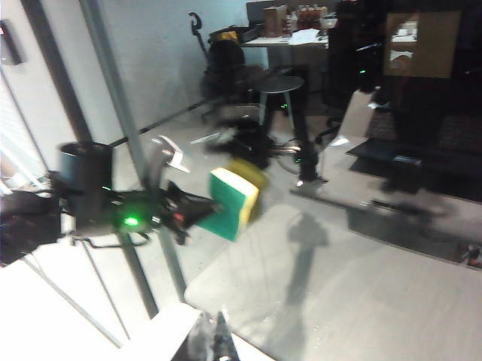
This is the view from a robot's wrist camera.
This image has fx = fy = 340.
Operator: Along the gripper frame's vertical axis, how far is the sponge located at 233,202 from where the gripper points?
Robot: Down: 8.3 in.
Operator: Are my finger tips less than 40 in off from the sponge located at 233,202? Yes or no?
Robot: Yes.
